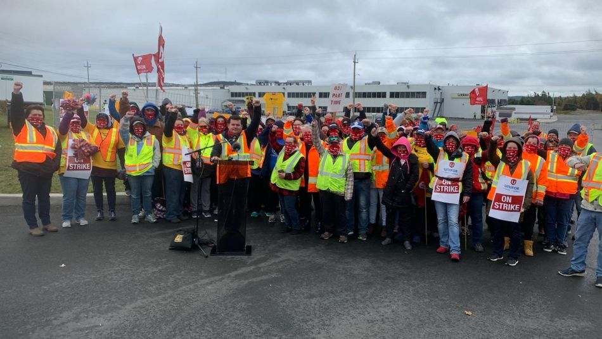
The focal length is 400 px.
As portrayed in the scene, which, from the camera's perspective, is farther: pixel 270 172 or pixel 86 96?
pixel 86 96

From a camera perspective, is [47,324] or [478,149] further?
[478,149]

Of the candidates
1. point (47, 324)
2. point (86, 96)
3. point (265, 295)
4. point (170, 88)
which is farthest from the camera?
point (170, 88)

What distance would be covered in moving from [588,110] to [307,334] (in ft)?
296

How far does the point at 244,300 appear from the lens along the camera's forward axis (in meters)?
4.63

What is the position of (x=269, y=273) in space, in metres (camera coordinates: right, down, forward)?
(-0.43, 1.43, 5.46)

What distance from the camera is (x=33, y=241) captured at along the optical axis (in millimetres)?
6461

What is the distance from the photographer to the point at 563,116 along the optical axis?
2137 inches

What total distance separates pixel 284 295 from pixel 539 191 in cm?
451

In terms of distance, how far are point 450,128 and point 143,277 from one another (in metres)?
6.45

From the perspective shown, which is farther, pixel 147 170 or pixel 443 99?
pixel 443 99

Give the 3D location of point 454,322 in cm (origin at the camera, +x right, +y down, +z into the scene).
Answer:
(164, 164, 424)

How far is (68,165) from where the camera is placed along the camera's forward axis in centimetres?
718

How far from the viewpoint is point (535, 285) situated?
529 cm

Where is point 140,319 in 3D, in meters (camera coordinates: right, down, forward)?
(-1.68, 1.57, 4.14)

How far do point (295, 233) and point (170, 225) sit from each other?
8.02 ft

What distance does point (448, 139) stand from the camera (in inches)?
251

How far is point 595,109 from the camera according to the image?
2982 inches

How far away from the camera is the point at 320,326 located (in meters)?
4.09

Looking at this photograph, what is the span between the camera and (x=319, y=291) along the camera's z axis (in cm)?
493

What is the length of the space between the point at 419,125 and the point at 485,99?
19.8ft

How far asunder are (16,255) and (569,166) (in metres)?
8.26

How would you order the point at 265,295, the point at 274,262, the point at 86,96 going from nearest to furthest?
the point at 265,295
the point at 274,262
the point at 86,96
